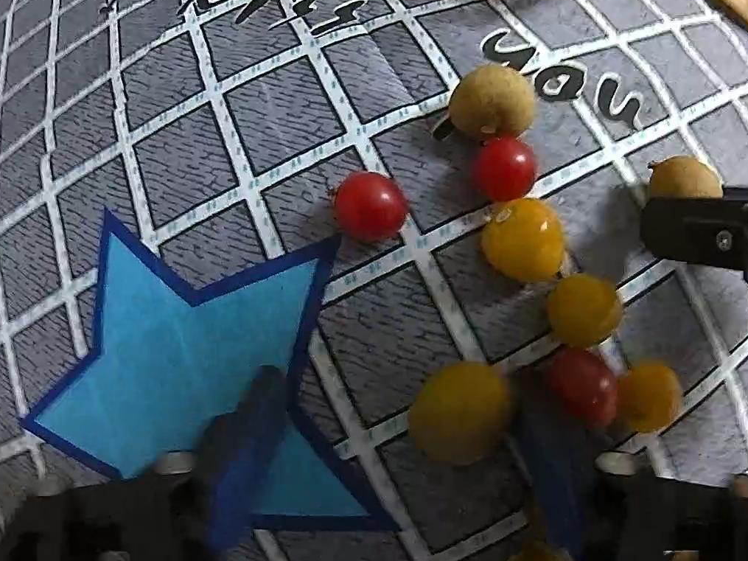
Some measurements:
The estimated width of the lone red tomato near (x=371, y=204) is 0.021 meters.
Between the yellow cherry tomato near (x=458, y=422) and the blue star near (x=185, y=341), the lens is nearest to the yellow cherry tomato.
The lone red tomato near (x=371, y=204) appears at a camera distance of 0.122 meters.
The camera is separated from the red cherry tomato near (x=581, y=384) by 0.106 meters.
